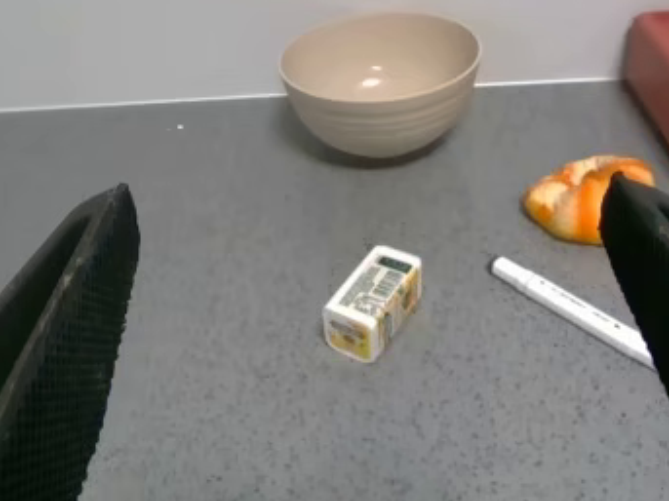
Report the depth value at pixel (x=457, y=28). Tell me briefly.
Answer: The camera sees pixel (x=457, y=28) at a depth of 63.6 cm.
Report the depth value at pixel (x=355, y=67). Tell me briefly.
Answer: The camera sees pixel (x=355, y=67) at a depth of 68.8 cm.
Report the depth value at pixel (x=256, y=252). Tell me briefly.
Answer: The camera sees pixel (x=256, y=252) at a depth of 55.7 cm.
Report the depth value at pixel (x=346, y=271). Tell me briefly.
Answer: The camera sees pixel (x=346, y=271) at a depth of 52.7 cm.
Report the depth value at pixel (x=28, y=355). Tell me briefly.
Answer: The camera sees pixel (x=28, y=355) at a depth of 7.8 cm.
